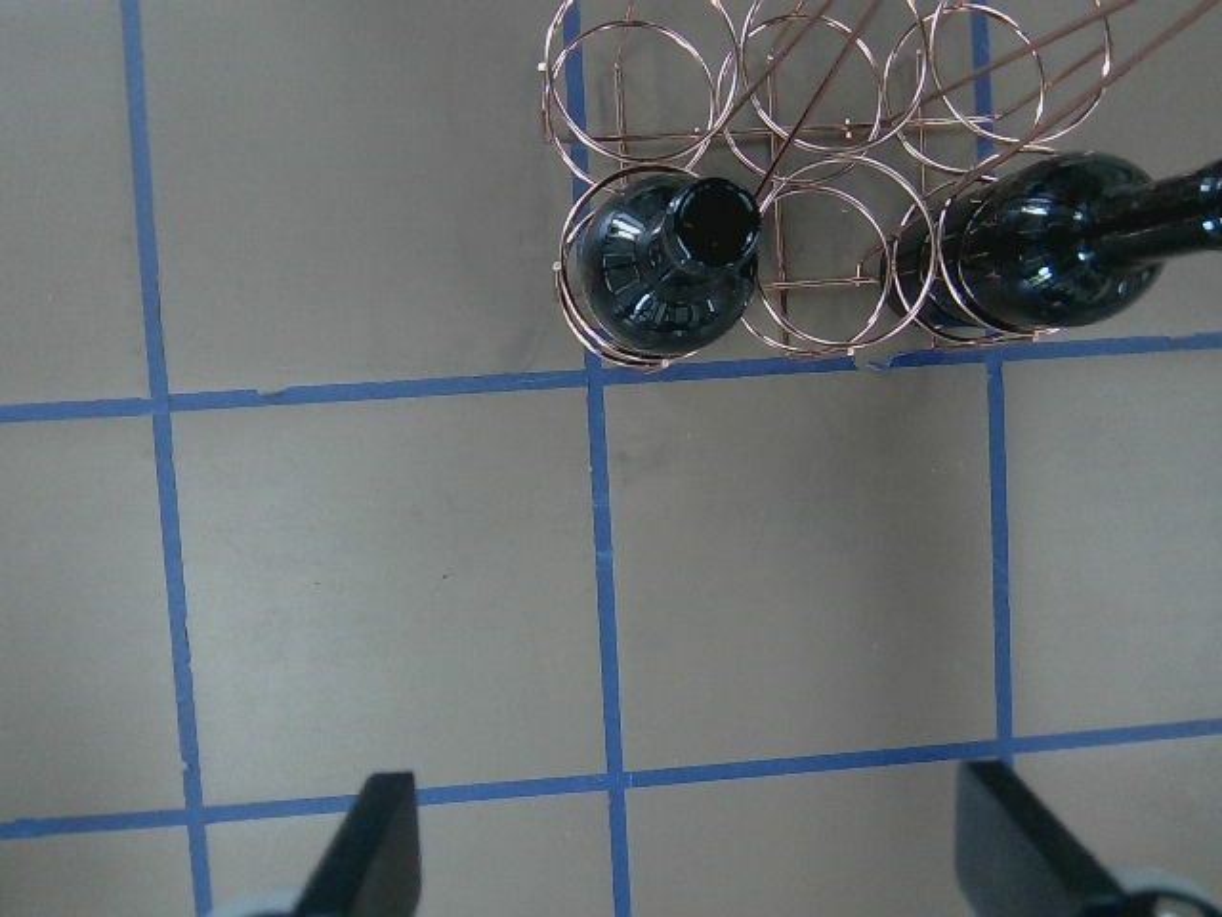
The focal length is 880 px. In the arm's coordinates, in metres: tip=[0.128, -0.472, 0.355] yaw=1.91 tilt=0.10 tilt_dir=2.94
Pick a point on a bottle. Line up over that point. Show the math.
Bottle: at (669, 249)
Going straight down, the gripper lands at: (607, 554)
Error right in the image ≈ 0.012 m
Error up in the image ≈ 0.120 m
Image right, in the arm's axes = (cos(yaw), sin(yaw)) = (cos(1.91), sin(1.91)) = (-0.333, 0.943)
Image up, in the arm's axes = (-sin(yaw), cos(yaw)) = (-0.943, -0.333)
Move = error right × image right + error up × image up = 0.012 × (-0.333, 0.943) + 0.120 × (-0.943, -0.333) = (-0.117, -0.029) m
Target = tip + move = (0.128, -0.472) + (-0.117, -0.029) = (0.011, -0.501) m
Length of the move = √((-0.117)² + (-0.029)²) = 0.121 m
Lined up before the move (within 0.02 m)? 0.121 ≥ 0.02, so no
